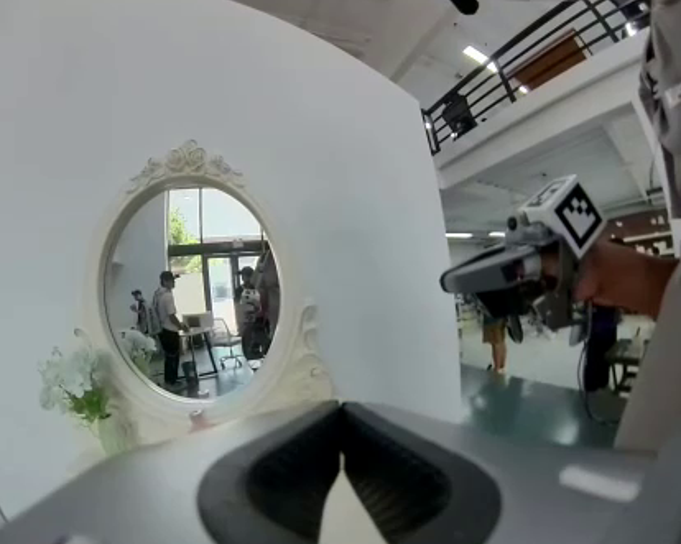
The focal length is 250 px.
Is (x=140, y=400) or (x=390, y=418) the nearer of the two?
(x=390, y=418)

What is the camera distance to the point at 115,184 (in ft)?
1.573

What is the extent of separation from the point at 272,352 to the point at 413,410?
55.7 cm

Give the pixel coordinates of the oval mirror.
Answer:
(186, 291)

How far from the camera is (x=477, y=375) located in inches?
102.57

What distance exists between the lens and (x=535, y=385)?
2.031 metres

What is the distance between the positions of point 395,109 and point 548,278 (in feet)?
3.286

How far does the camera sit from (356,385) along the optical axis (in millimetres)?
710

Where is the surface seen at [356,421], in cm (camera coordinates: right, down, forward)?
(0.7, 6.2, 9.3)

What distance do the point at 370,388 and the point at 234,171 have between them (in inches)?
29.41

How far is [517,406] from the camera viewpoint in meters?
1.726

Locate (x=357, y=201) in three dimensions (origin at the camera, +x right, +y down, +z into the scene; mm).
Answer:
(56, -229, 785)

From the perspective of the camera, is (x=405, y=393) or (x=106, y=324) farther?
(x=405, y=393)

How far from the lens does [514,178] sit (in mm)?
3098

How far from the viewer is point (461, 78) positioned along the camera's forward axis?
13.388 ft

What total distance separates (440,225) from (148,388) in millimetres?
1105

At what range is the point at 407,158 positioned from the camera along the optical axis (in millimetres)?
921

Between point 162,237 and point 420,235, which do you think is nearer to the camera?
point 162,237
